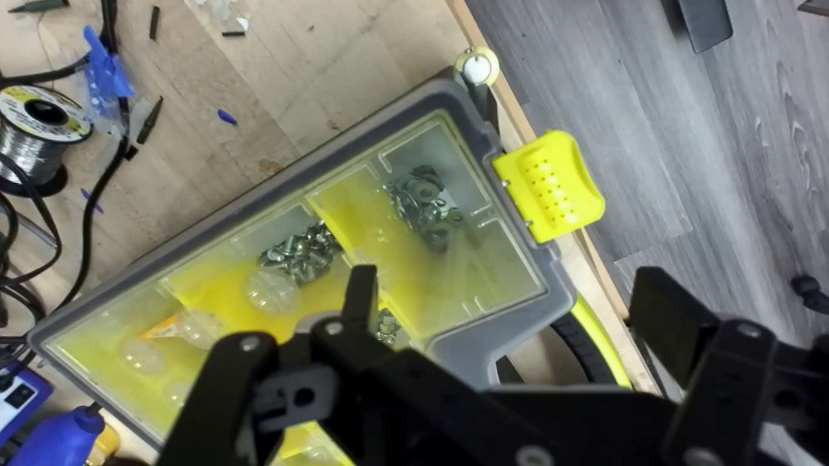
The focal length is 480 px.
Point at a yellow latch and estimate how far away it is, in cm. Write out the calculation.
Position in the image: (550, 188)
Edges: (528, 142), (575, 230)
Size in pixels = sqrt((575 - 528)^2 + (230 - 142)^2) = 100 px
Real size: about 4.7 cm
Distance = focal length * real size / size in pixels = 480 * 4.7 / 100 = 22.6 cm
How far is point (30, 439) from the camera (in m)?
0.428
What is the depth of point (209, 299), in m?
0.275
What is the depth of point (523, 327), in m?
0.254
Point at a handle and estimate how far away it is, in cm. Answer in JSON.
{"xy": [586, 343], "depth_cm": 30.1}
